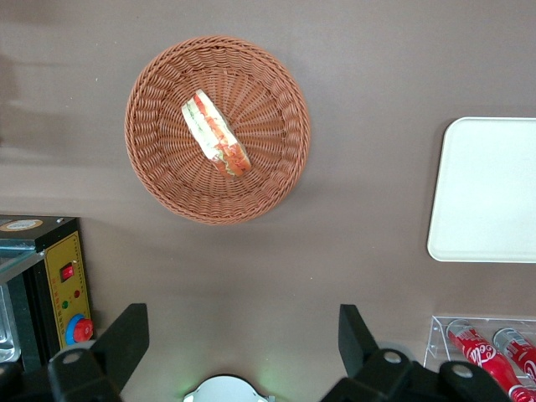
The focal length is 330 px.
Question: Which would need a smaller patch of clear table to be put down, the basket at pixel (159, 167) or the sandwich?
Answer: the sandwich

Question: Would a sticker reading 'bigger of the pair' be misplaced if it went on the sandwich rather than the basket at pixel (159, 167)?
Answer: yes

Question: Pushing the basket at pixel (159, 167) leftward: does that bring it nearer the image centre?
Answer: no

